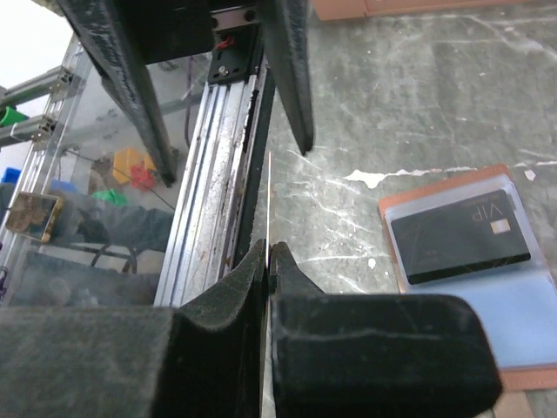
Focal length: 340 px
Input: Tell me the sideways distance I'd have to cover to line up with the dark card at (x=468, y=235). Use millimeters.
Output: 141 mm to the right or so.
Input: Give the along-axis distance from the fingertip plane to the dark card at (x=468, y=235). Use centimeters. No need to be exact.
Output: Around 6 cm forward.
